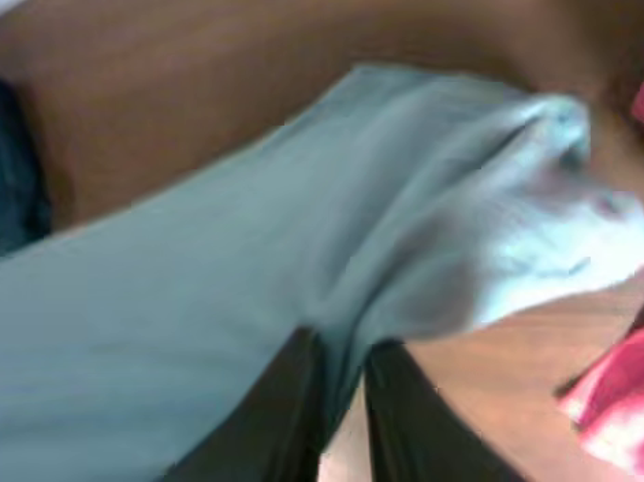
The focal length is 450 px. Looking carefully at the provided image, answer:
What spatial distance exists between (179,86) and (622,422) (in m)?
0.506

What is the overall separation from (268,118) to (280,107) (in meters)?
0.018

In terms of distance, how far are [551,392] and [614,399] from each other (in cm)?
4.5

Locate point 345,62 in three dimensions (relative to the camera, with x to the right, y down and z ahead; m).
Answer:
(0.021, -0.156, 0.383)

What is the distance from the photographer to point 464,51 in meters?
0.331

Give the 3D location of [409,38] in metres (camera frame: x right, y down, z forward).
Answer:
(0.070, -0.163, 0.351)

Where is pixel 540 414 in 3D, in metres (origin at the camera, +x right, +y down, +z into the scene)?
(0.177, 0.141, 0.349)

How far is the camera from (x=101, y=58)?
0.546m

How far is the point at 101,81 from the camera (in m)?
0.551

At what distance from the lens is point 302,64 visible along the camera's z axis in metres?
0.405

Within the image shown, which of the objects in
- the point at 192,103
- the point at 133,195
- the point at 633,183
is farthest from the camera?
the point at 133,195

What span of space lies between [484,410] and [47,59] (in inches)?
26.53

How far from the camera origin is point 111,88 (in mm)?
545

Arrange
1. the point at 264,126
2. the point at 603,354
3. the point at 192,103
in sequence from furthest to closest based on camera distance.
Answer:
the point at 192,103
the point at 264,126
the point at 603,354

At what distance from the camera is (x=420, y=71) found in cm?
35.1

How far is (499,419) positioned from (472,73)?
11.21 inches

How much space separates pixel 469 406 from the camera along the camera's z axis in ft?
1.243

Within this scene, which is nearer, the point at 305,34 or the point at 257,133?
the point at 305,34

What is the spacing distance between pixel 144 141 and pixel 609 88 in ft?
1.547

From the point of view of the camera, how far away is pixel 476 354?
368mm

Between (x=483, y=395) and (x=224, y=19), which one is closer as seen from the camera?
(x=483, y=395)

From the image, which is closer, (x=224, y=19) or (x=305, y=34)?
(x=305, y=34)

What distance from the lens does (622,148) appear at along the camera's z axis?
28.9 centimetres
